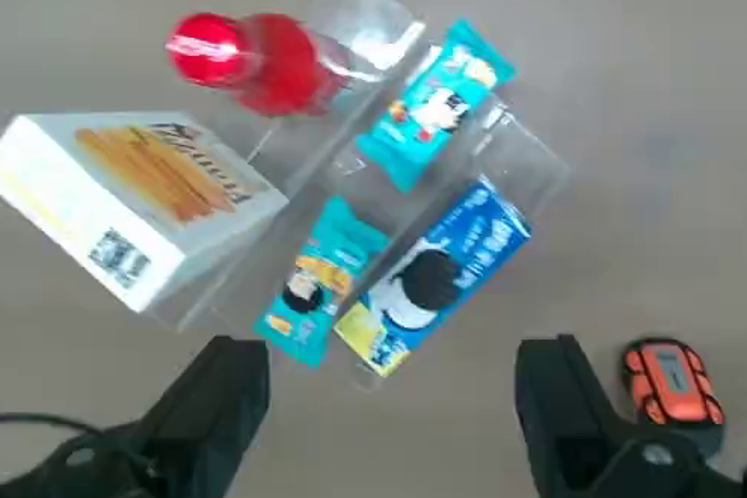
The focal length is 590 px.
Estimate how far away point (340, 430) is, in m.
0.587
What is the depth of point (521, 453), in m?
0.582
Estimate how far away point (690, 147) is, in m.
0.544
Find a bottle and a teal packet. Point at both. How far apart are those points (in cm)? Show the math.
Bottle: at (279, 68), depth ≈ 26.1 cm
Teal packet: at (417, 127), depth ≈ 42.5 cm
Offset across the image ≈ 5.9 cm
Depth offset = 42.5 - 26.1 = 16.4 cm
Total distance = √(offset across the image² + depth offset²) = √(5.9² + 16.4²) = 17.4 cm
